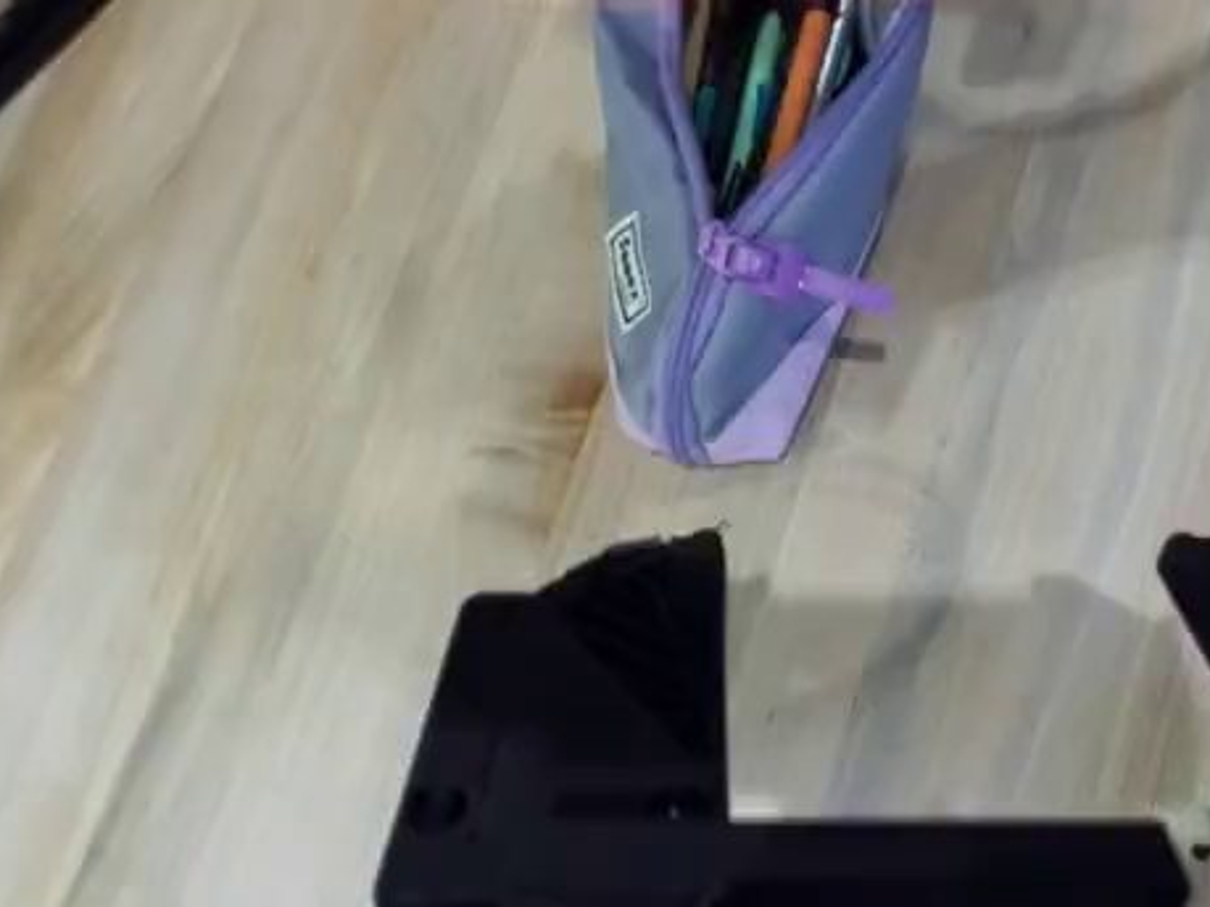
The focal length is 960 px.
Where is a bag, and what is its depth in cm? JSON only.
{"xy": [739, 288], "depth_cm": 31.4}
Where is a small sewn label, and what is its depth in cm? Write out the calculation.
Pixel: (633, 293)
Edges: (620, 219), (636, 323)
Apparent size = sqrt((636 - 620)**2 + (323 - 219)**2) = 105 px
Actual size ~ 4.0 cm
Depth = focal length * actual size / apparent size = 960 * 4.0 / 105 = 36.6 cm
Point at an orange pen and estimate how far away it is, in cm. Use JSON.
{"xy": [802, 93], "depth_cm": 36.3}
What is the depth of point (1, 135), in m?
0.461
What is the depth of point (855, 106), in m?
0.307
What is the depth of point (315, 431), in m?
0.413
